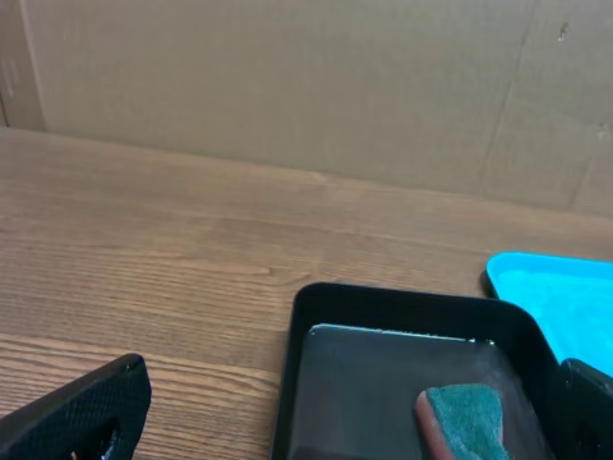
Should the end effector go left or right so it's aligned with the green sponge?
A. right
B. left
A
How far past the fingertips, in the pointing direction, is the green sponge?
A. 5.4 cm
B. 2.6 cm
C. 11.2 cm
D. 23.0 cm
C
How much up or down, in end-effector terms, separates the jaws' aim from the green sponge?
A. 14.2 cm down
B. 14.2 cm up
A
